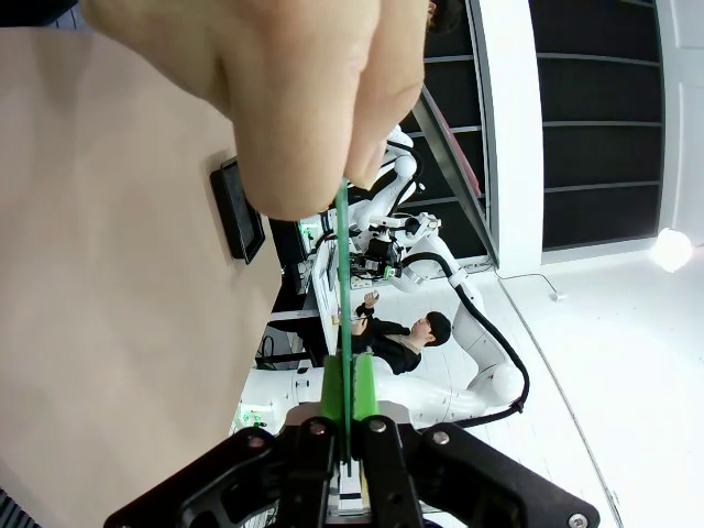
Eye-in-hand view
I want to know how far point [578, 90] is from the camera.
Approx. 388.8 cm.
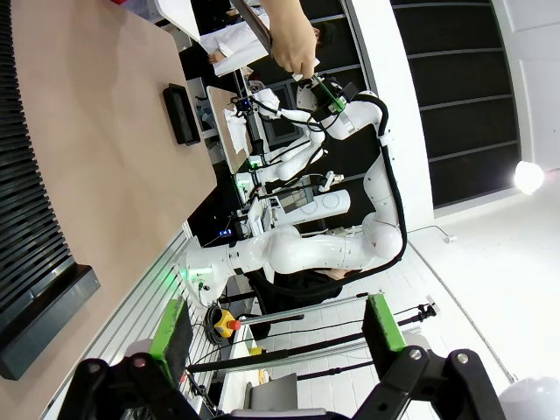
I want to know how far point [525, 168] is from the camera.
Approx. 234.5 cm.
